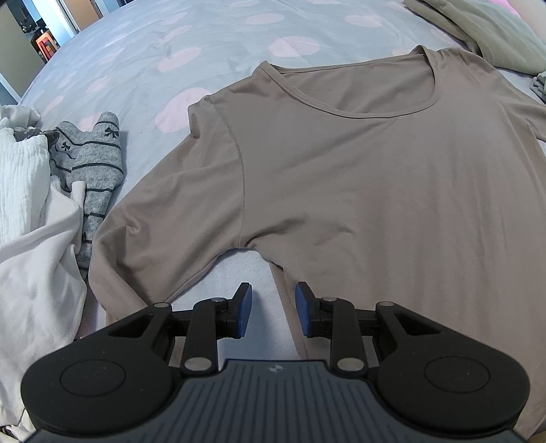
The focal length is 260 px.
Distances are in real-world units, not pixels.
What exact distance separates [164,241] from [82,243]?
3.67 inches

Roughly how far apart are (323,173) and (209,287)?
12.6 centimetres

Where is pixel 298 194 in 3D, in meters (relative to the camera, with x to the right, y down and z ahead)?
(0.019, -0.020, 0.196)

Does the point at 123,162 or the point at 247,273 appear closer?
the point at 247,273

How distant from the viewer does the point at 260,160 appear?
0.699ft

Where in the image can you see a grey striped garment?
(96, 162)

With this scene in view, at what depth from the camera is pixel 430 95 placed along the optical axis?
0.24 m

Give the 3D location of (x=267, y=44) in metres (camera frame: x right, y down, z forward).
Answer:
(-0.008, -0.261, 0.318)

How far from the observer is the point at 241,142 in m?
0.23

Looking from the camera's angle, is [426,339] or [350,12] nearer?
[426,339]

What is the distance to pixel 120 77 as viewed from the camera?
34.7 centimetres

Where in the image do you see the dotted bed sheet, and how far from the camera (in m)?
(169,47), 0.365 m

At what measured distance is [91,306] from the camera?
0.18 m

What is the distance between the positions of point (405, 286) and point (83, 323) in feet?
0.89

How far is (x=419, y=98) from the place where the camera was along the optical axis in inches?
9.53

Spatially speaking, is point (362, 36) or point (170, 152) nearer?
point (170, 152)

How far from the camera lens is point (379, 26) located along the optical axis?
0.33 m

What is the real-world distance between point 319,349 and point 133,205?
0.608 ft

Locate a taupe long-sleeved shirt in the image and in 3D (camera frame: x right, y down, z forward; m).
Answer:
(361, 169), at (0.073, -0.044, 0.206)

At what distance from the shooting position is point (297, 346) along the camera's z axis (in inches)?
6.21
